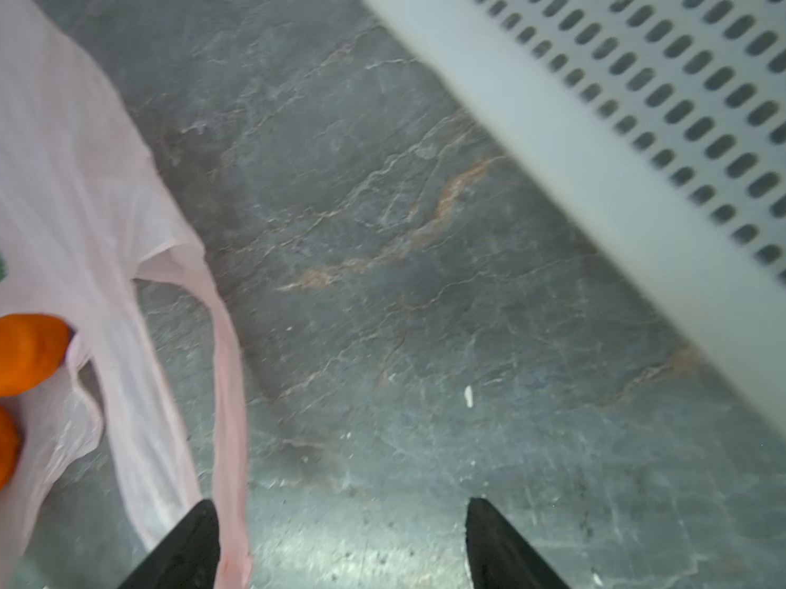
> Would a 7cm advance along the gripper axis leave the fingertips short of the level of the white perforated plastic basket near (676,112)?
yes
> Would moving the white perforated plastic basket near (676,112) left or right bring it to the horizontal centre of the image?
left
